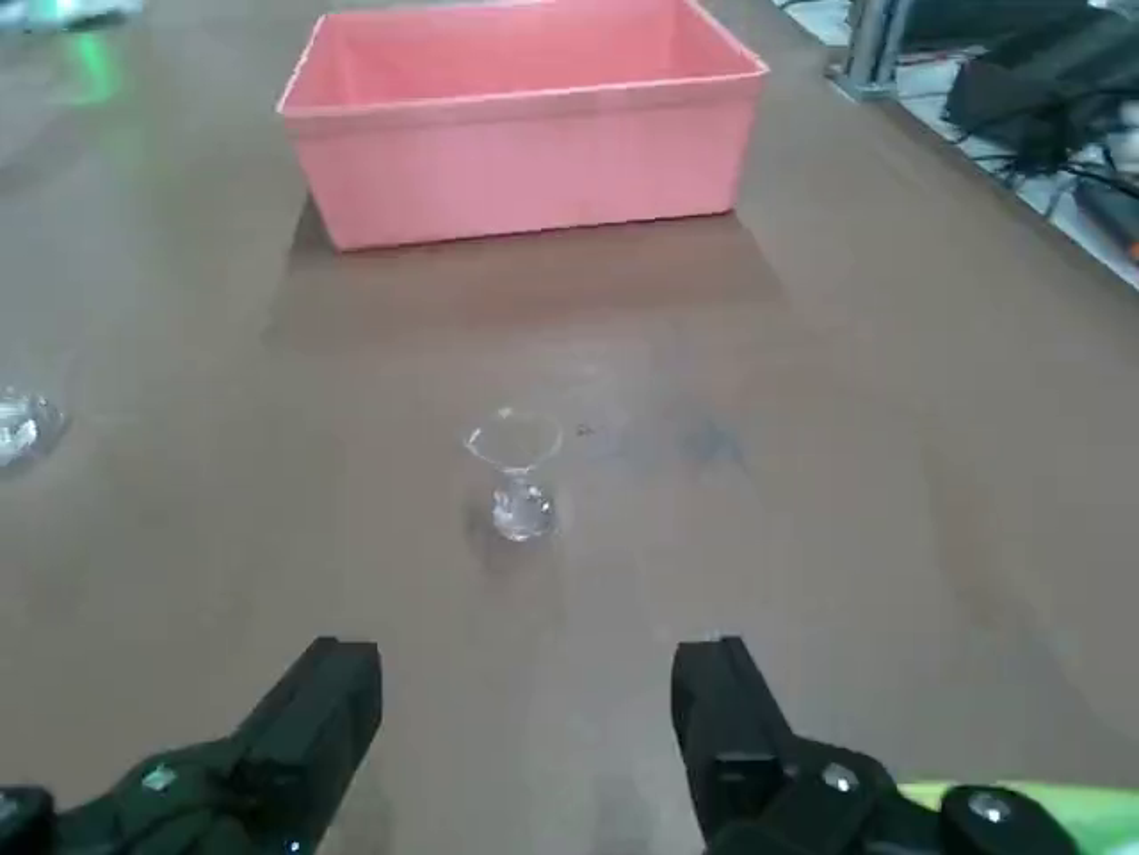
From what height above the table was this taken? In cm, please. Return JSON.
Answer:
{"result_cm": 25.1}
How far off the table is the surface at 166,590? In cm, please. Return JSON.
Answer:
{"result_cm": 0.0}
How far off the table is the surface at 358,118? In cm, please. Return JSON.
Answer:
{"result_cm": 9.7}
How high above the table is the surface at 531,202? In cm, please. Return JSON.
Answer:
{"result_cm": 2.6}
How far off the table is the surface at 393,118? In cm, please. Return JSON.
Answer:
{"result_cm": 9.5}
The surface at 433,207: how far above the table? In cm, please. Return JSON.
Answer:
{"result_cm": 3.0}
